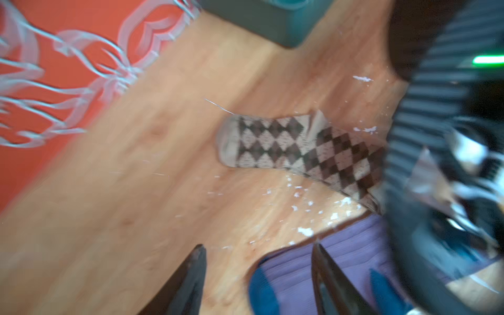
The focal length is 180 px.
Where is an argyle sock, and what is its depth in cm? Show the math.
Location: (298, 145)
Edges: (297, 174), (316, 112)
Size in the image = √((316 − 297)² + (174 − 112)²) = 65 px
Actual size ≈ 10.4 cm
Depth = focal length × actual size ÷ size in the image = 180 × 10.4 ÷ 65 = 28.8 cm
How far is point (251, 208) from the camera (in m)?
0.275
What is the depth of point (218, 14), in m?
0.404
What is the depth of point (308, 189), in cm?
26.5
